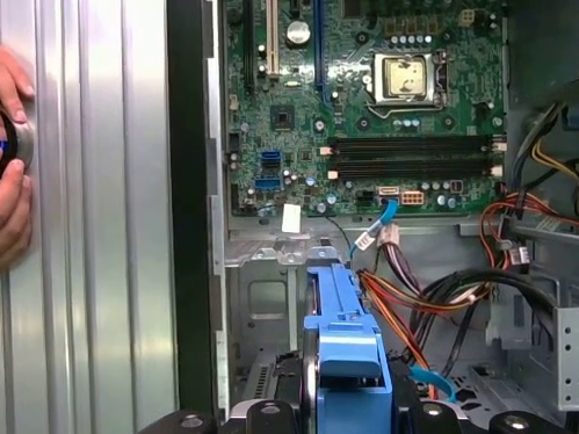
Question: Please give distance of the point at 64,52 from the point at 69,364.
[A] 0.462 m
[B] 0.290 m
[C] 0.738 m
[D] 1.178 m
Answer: B

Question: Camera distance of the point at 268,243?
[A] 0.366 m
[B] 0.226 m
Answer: A

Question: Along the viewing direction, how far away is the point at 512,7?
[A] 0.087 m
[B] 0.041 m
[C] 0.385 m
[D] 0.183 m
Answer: C

